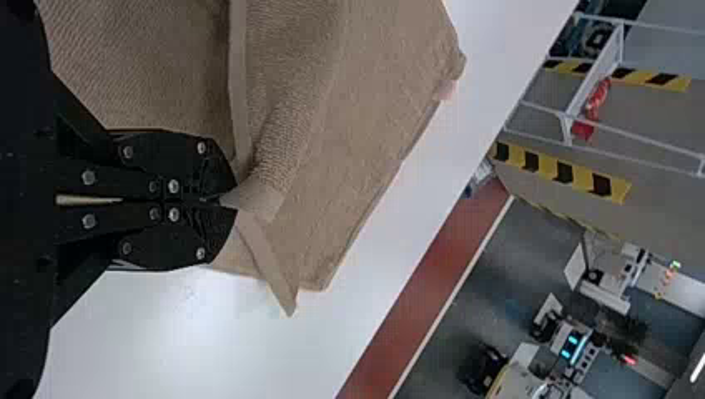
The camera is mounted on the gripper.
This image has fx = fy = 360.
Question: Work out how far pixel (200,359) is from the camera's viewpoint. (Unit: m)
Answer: Looks like 0.35 metres.

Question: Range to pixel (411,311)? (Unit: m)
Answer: About 2.60 metres.

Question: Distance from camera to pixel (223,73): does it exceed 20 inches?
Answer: no

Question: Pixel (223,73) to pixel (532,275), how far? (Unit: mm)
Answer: Looks like 4942 millimetres.

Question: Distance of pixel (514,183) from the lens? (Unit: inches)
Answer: Roughly 99 inches.

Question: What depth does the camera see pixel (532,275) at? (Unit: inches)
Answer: The depth is 177 inches.

